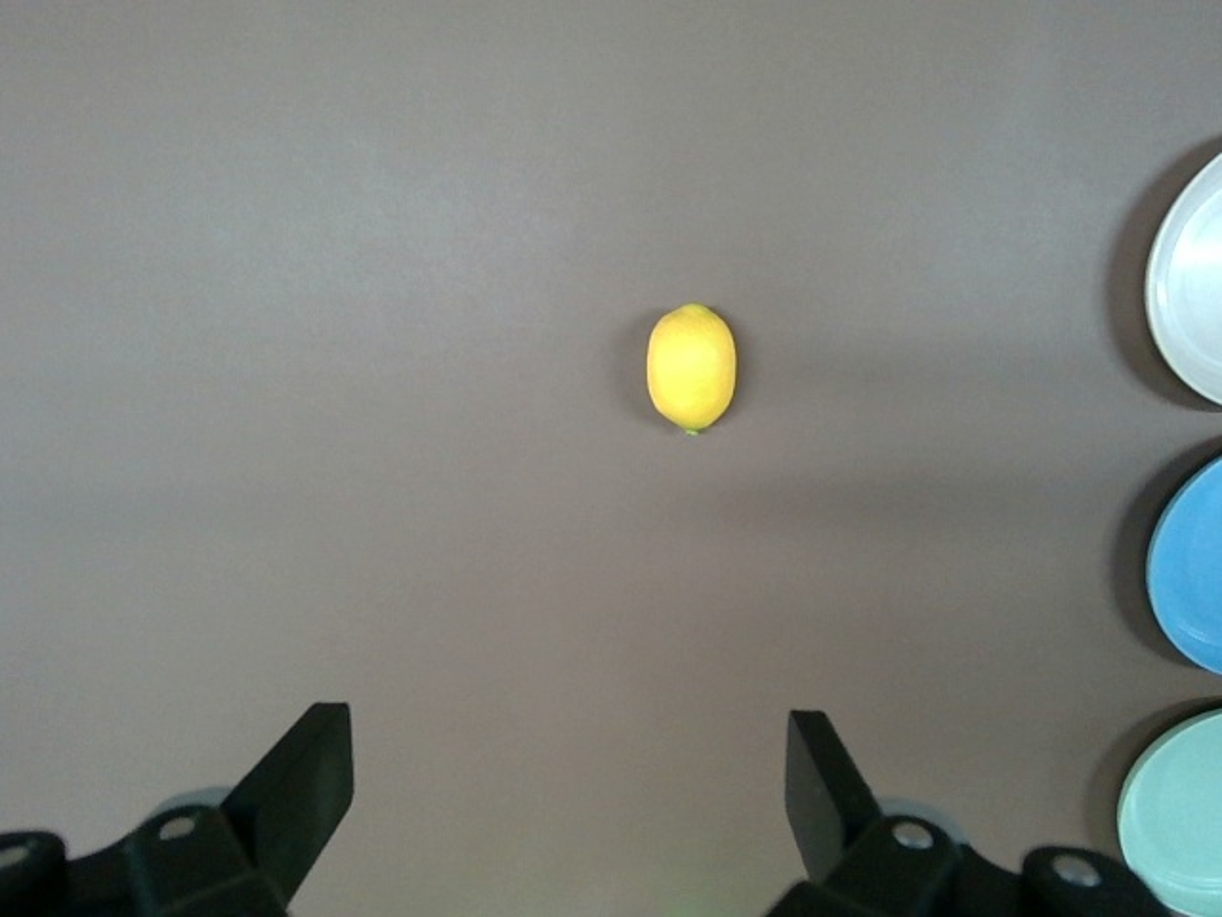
To end up at the blue plate near <1186, 545>, should the lemon be nudged left or right?
right

On screen, must the lemon move down or up to reach the blue plate near <1186, 545>?
down

Assess: is the lemon too wide for a finger spread of 0.04 meters?
yep

